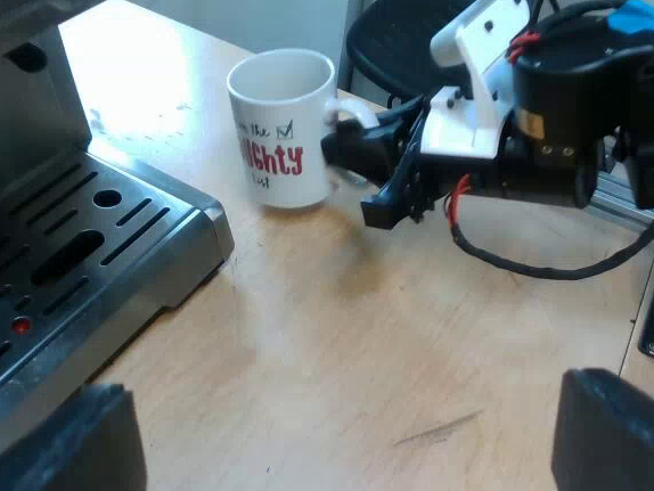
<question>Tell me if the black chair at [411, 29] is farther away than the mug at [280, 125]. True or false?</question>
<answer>true</answer>
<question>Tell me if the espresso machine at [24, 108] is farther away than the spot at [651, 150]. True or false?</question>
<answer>true</answer>
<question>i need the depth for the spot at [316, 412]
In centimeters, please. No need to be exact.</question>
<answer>Close to 44 cm.</answer>
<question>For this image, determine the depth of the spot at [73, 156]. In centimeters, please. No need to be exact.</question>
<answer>Looks like 51 cm.</answer>
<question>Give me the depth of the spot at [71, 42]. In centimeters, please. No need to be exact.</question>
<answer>Estimated at 72 cm.</answer>
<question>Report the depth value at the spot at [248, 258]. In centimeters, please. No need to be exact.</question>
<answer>About 53 cm.</answer>
